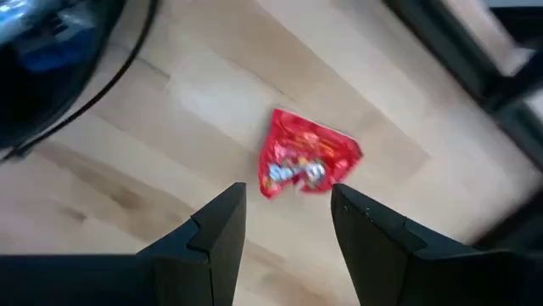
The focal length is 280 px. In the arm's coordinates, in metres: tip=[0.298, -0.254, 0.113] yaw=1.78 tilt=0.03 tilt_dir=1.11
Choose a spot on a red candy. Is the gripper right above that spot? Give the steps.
Red candy: pixel (308, 165)
Spot straight below the gripper: (281, 123)
Gap right in the picture ≈ 0.021 m
Gap up in the picture ≈ -0.031 m
Picture right, in the arm's axes = (cos(yaw), sin(yaw)) = (cos(1.78), sin(1.78)) = (-0.208, 0.978)
Picture up, in the arm's axes = (-sin(yaw), cos(yaw)) = (-0.978, -0.208)
Move = gap right × picture right + gap up × picture up = 0.021 × (-0.208, 0.978) + (-0.031) × (-0.978, -0.208) = (0.026, 0.027) m
New position = tip + move = (0.298, -0.254) + (0.026, 0.027) = (0.324, -0.227) m
Distance to move = √(0.026² + 0.027²) = 0.037 m
Lined up (within 0.02 m)? 0.037 ≥ 0.02, so no
